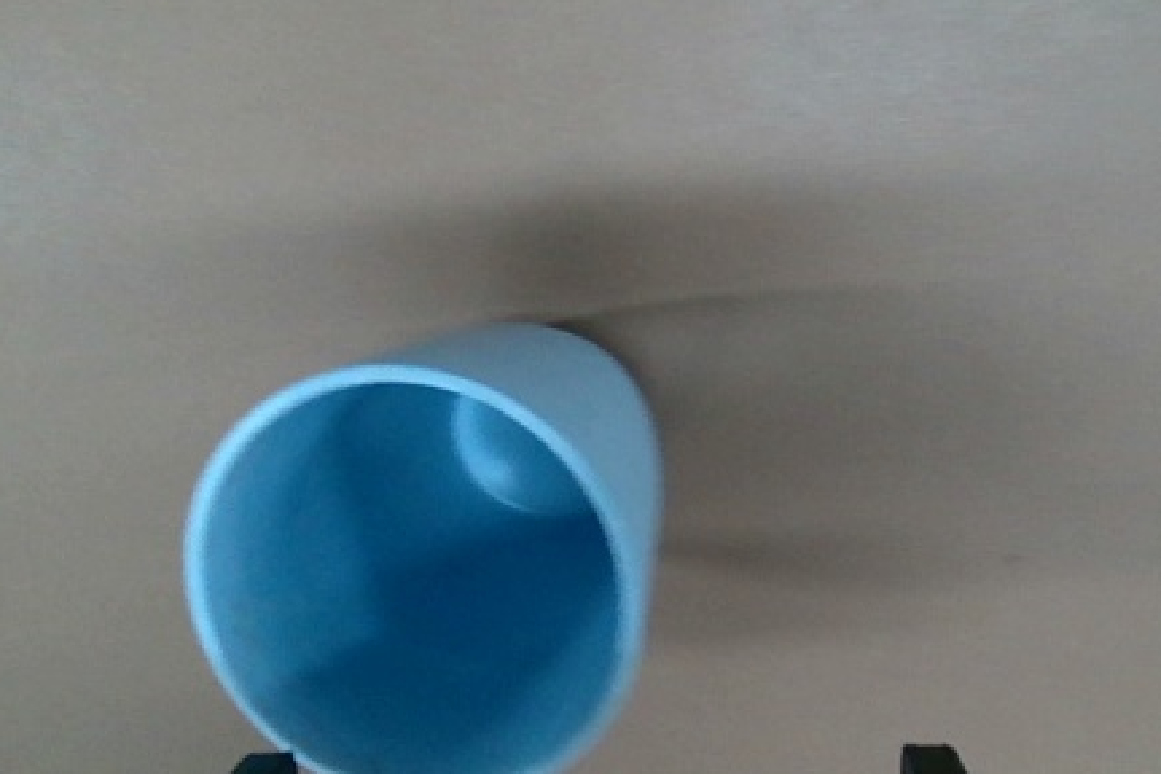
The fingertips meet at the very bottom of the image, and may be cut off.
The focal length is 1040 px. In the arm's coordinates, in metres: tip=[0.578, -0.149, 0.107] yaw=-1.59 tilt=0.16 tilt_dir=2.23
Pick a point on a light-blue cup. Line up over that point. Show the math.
Light-blue cup: at (423, 533)
Where the gripper would land: (624, 698)
Offset right in the picture ≈ -0.062 m
Offset up in the picture ≈ 0.003 m
Picture right, in the arm's axes = (cos(yaw), sin(yaw)) = (cos(-1.59), sin(-1.59)) = (-0.019, -1.000)
Picture up, in the arm's axes = (-sin(yaw), cos(yaw)) = (1.000, -0.019)
Move = offset right * picture right + offset up * picture up = -0.062 * (-0.019, -1.000) + 0.003 * (1.000, -0.019) = (0.004, 0.062) m
Target = tip + move = (0.578, -0.149) + (0.004, 0.062) = (0.582, -0.087) m
Distance to move = sqrt(0.004^2 + 0.062^2) = 0.062 m
Lined up before moving (within 0.02 m)? 0.062 >= 0.02, so no
